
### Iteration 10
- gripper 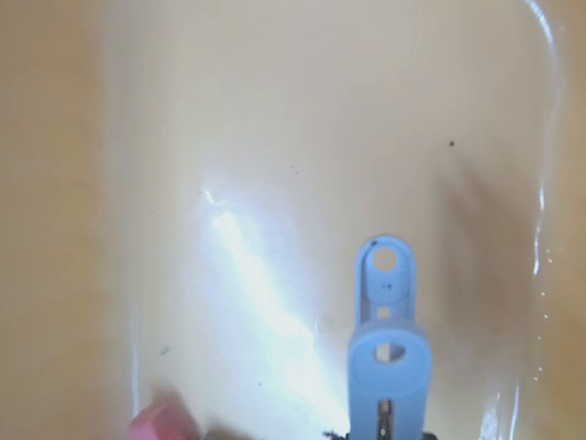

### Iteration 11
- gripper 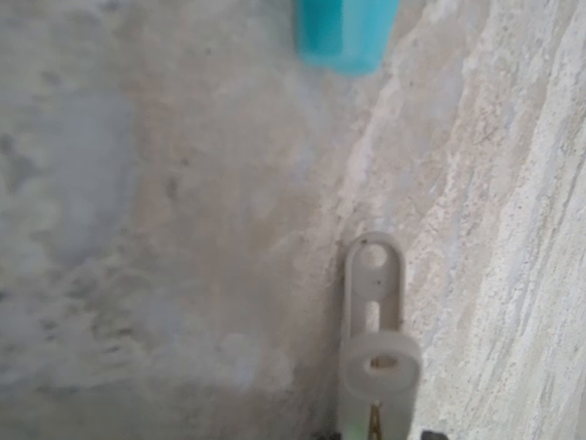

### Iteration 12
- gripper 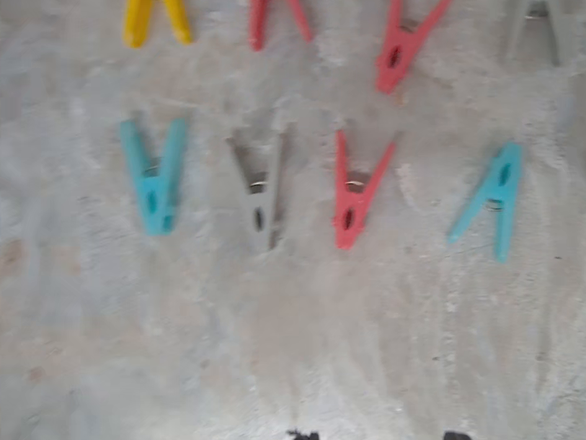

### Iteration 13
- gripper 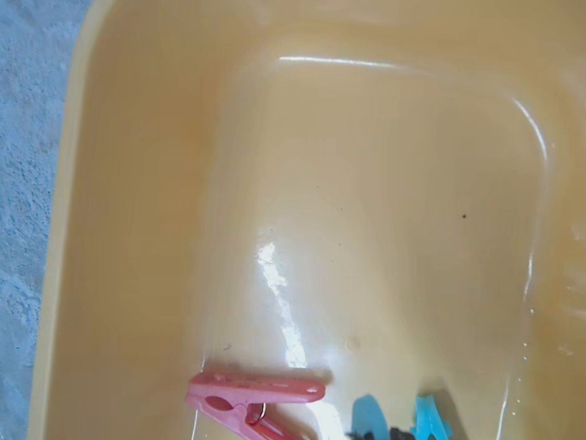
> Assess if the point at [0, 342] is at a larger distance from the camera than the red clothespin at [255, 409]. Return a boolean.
True
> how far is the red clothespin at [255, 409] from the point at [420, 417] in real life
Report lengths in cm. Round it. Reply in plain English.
The 3D distance between the point at [420, 417] and the red clothespin at [255, 409] comes to 7 cm.
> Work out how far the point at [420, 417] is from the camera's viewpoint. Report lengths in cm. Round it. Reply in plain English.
The depth at the point at [420, 417] is 16 cm.
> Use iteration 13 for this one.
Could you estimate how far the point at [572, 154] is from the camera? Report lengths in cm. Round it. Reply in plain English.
The range from the camera to the point at [572, 154] is 14 cm.
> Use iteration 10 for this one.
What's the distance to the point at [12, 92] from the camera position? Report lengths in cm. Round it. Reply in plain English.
The camera's distance to the point at [12, 92] comes out to 12 cm.
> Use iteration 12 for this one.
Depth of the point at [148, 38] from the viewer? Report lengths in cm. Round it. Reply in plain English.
The point at [148, 38] lies at roughly 24 cm from the camera.
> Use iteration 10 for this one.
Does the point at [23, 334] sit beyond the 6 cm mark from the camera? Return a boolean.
True
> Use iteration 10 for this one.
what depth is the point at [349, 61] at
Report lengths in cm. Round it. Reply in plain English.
The distance from the camera to the point at [349, 61] is 12 cm.
